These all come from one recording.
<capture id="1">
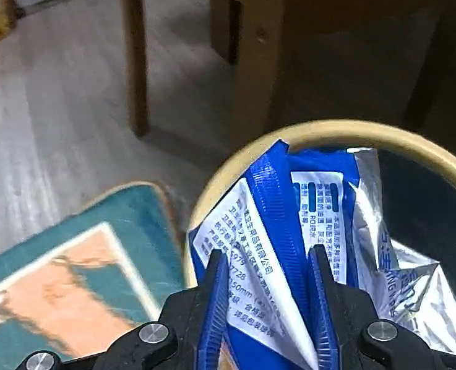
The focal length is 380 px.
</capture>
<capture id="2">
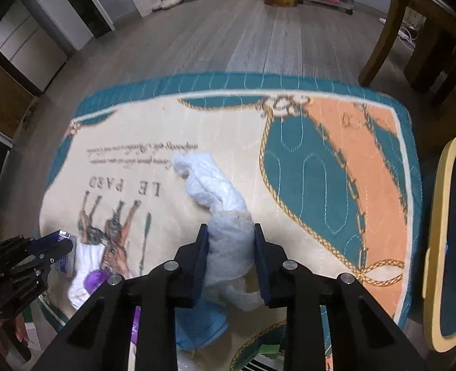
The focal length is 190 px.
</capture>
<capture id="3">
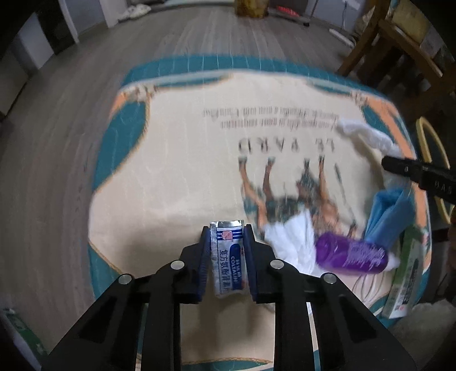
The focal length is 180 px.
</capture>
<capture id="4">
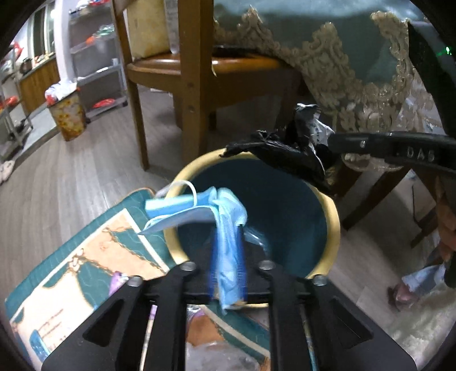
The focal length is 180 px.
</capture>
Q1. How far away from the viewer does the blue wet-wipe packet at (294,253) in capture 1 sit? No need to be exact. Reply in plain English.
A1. It's roughly 11 cm from the lens.

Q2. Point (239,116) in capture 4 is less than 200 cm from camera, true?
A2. Yes.

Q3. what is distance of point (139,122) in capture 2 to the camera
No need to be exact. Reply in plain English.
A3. The camera is 19 cm from point (139,122) in capture 2.

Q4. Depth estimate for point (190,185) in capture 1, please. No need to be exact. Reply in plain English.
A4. 62 cm from the camera.

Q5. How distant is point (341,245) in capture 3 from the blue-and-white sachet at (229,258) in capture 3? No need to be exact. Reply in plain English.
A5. Around 9 cm.

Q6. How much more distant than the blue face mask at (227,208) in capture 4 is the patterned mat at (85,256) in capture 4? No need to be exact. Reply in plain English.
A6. Looks like 6 cm.

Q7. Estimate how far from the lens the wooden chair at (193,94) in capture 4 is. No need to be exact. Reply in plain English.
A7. The wooden chair at (193,94) in capture 4 sits about 23 cm away.

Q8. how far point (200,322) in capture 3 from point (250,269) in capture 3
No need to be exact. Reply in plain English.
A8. That's roughly 9 cm.

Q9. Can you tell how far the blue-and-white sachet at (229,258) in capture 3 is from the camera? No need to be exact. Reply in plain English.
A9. Maybe 11 cm.

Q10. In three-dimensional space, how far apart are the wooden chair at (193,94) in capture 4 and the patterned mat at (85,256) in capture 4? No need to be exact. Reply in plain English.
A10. The distance is about 30 cm.

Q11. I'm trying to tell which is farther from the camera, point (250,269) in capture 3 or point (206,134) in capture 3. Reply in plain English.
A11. Point (206,134) in capture 3.

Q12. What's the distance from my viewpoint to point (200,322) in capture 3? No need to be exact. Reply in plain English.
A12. Depth: 11 cm.

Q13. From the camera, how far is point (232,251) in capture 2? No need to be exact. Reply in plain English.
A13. About 11 cm from the camera.

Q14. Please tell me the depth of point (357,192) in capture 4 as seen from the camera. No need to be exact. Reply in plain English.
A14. Roughly 63 cm.

